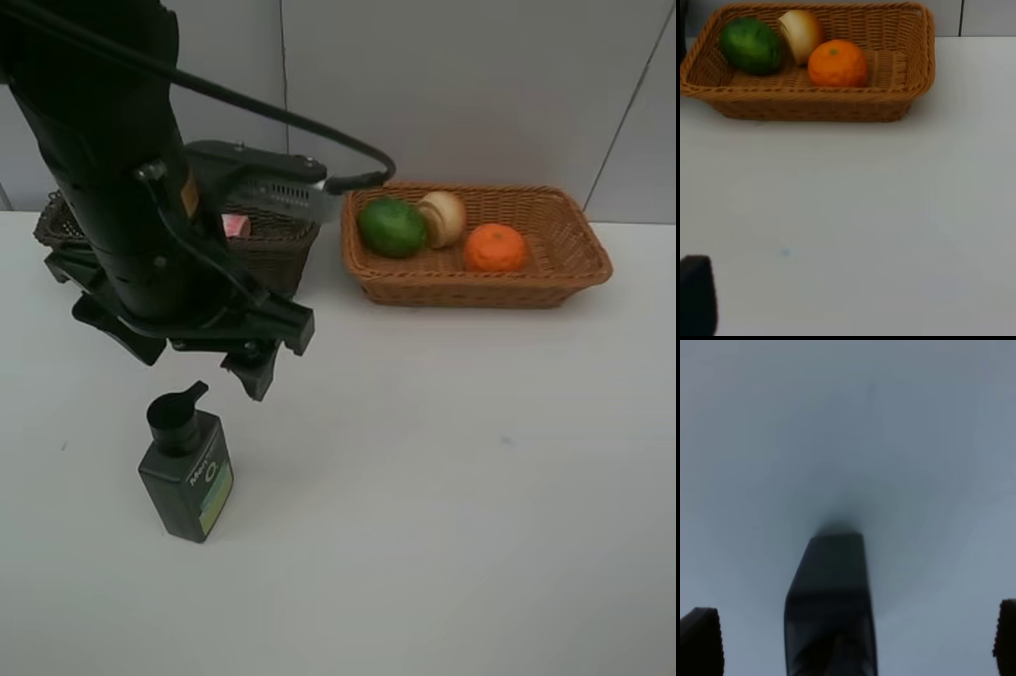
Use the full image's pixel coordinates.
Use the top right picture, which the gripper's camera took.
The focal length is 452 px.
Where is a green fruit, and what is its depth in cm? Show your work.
Location: (750, 45)
Edge pixels: (720, 45), (780, 45)
Span in the image = 780 − 720 = 60 px
Actual span ≈ 7.5 cm
Depth = focal length × actual span / span in the image = 452 × 7.5 / 60 = 56.5 cm
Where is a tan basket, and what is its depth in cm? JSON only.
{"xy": [911, 56], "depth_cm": 59.3}
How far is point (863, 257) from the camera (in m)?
0.42
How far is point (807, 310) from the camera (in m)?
0.39
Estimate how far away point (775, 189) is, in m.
0.48
